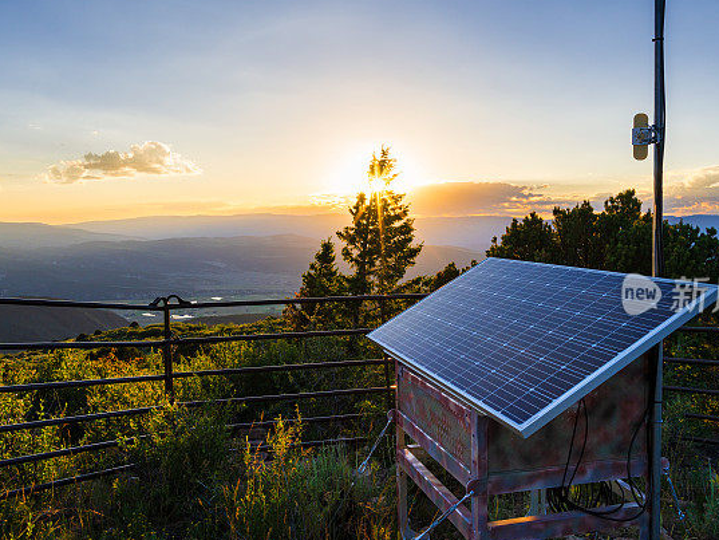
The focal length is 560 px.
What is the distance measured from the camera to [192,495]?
14.7ft

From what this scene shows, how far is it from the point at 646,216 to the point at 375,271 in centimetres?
3395

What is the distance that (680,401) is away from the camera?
6460 millimetres

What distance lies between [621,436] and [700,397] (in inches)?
279

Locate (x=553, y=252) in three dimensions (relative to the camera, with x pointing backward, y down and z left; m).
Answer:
(-18.07, -0.54, -6.35)

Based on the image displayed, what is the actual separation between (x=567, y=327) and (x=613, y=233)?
14950 millimetres

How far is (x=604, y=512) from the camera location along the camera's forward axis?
2961 mm

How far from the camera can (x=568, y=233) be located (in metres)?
18.0

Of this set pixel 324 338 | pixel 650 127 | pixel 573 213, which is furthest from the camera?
pixel 573 213

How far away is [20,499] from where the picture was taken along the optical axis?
4311mm

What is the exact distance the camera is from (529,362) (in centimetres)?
275

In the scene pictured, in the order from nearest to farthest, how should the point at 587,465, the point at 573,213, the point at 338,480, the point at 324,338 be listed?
the point at 587,465
the point at 338,480
the point at 324,338
the point at 573,213

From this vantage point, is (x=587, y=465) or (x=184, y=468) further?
(x=184, y=468)

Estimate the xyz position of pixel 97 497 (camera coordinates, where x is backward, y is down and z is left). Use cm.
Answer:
(-442, 179, 205)

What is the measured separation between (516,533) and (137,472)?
3.25m

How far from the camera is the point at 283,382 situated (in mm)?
7927

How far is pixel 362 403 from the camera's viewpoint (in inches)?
258

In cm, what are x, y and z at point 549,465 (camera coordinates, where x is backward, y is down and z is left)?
(-278, 100, -97)

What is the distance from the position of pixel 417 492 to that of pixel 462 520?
1.91 metres

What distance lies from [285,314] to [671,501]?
22.5 m

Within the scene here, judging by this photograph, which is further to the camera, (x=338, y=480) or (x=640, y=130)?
(x=338, y=480)

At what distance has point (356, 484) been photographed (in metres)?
4.17

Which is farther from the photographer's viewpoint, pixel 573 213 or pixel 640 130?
pixel 573 213
